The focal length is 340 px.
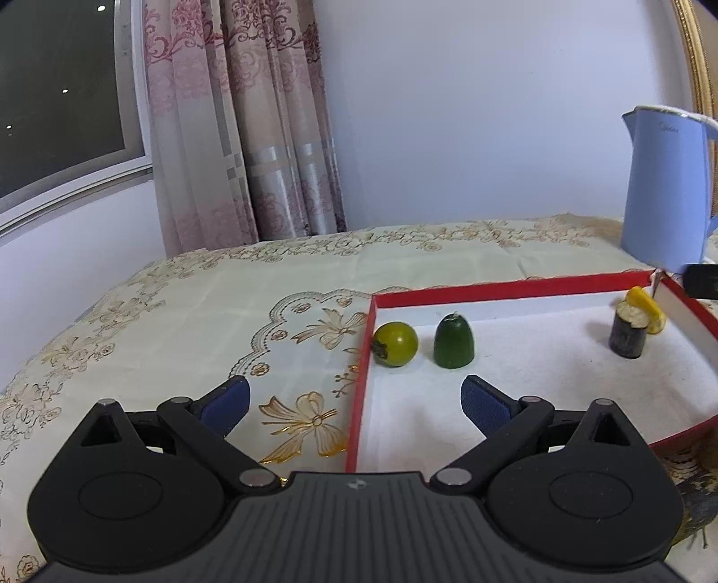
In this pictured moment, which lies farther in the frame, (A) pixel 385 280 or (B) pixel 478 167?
(B) pixel 478 167

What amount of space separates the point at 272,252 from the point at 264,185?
402 millimetres

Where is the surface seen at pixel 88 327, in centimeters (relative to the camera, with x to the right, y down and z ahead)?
(-42.2, 4.6, 40.3)

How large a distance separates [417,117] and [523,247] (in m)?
0.839

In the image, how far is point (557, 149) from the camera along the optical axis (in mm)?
914

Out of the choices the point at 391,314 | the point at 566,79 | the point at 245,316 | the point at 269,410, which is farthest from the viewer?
the point at 566,79

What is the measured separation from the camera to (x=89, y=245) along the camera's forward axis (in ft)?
2.214

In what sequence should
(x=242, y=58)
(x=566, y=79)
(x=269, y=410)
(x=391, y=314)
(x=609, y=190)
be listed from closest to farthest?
(x=269, y=410), (x=391, y=314), (x=242, y=58), (x=566, y=79), (x=609, y=190)

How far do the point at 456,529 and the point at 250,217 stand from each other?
90.4 centimetres

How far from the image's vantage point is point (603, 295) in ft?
0.894

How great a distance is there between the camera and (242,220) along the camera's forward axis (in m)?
0.845

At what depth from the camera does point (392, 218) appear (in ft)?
4.200

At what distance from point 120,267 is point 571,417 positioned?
3.276ft

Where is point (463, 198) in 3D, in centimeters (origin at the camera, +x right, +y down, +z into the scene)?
(38.6, -35.8, 113.3)

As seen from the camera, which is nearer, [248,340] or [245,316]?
[248,340]

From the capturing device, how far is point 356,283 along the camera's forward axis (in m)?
0.408

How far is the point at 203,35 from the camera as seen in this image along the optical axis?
610mm

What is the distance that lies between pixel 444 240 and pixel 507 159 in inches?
29.60

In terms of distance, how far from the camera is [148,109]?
2.267ft

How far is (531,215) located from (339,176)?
757 mm

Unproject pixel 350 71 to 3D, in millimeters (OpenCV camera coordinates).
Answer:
(-25, -856, 1061)

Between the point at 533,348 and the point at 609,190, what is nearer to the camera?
the point at 533,348

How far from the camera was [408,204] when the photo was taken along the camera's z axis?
1228 mm
